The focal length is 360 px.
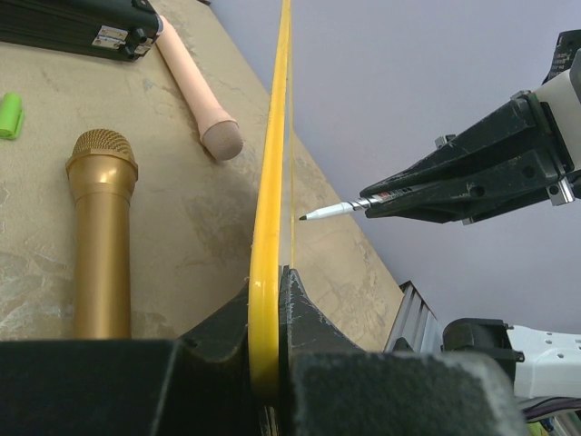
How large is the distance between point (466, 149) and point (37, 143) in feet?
1.05

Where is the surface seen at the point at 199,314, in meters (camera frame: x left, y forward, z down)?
(0.082, 0.297, 0.079)

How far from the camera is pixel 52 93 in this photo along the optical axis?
305mm

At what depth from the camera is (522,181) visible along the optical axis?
0.22 metres

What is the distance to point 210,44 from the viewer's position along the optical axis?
2.044 feet

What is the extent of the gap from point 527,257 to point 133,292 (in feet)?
2.12

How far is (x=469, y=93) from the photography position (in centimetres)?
60.2

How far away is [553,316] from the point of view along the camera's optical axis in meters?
0.63

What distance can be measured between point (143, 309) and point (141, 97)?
0.826 feet

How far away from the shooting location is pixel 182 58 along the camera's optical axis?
45.8 centimetres

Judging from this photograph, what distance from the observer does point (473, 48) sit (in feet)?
1.92

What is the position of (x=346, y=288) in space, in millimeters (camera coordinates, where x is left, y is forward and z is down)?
(-74, 522, 99)

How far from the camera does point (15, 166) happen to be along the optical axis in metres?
0.25

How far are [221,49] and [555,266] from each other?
71.3 centimetres

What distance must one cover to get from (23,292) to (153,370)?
0.746 feet

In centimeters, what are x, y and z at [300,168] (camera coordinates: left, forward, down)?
(-0.6, 62.8, -9.3)

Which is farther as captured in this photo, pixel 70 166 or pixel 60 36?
pixel 60 36

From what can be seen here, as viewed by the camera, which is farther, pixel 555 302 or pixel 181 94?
pixel 555 302

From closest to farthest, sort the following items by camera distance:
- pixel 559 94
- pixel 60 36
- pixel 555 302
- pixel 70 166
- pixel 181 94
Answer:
pixel 559 94
pixel 70 166
pixel 60 36
pixel 181 94
pixel 555 302

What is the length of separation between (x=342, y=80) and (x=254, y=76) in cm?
17.6

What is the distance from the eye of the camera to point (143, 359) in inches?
1.58

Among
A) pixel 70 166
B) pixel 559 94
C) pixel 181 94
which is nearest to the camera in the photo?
pixel 559 94
